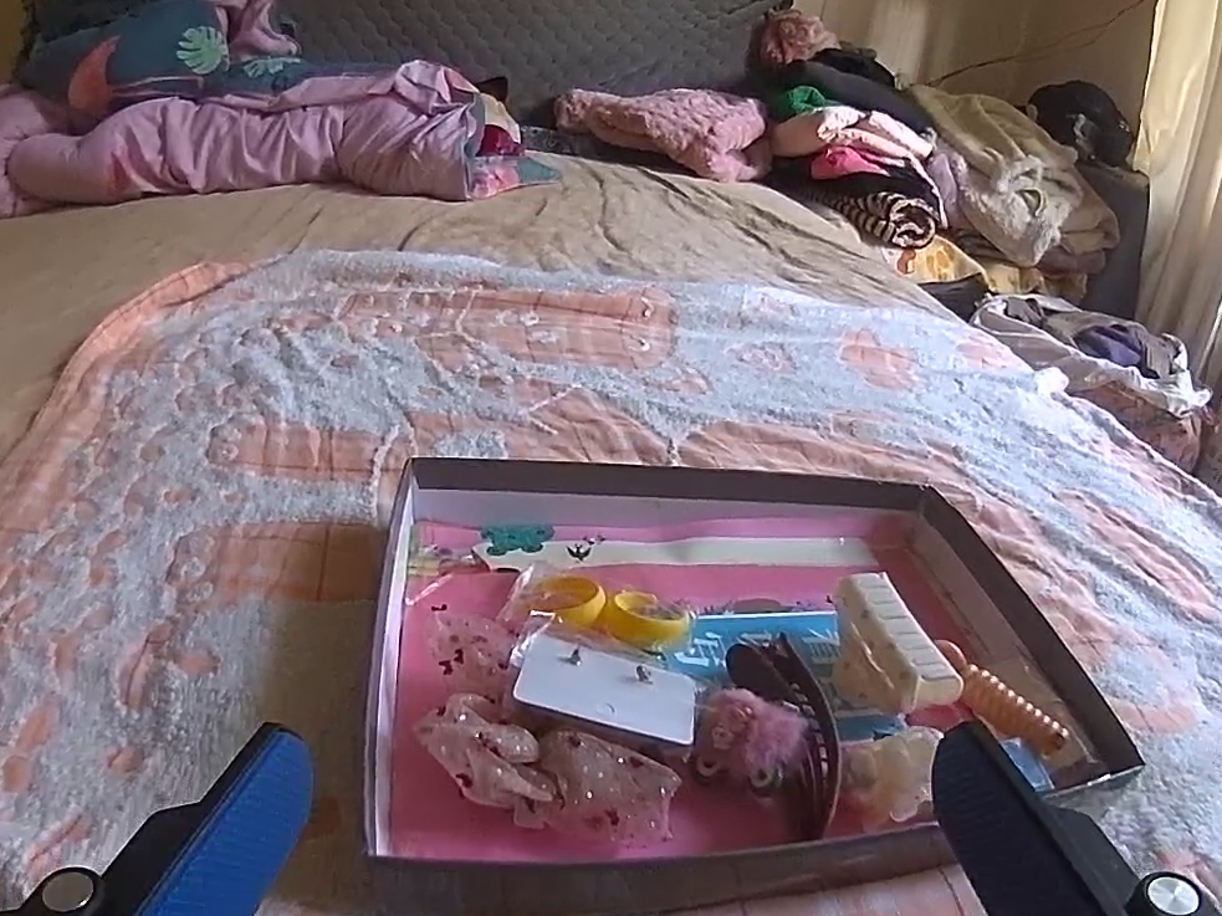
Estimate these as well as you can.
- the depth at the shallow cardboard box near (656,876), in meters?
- The shallow cardboard box near (656,876) sits about 0.21 m away.
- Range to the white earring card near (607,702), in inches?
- Somewhere near 10 in.
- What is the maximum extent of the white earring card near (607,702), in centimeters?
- Approximately 6 cm.
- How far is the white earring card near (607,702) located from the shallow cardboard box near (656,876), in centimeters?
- Best guess: 7 cm.
